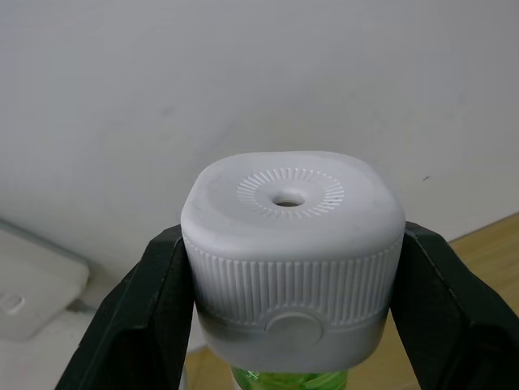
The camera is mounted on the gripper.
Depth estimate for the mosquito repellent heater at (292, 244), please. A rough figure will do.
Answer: 6 cm
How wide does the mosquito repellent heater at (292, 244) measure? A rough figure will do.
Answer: 5 cm
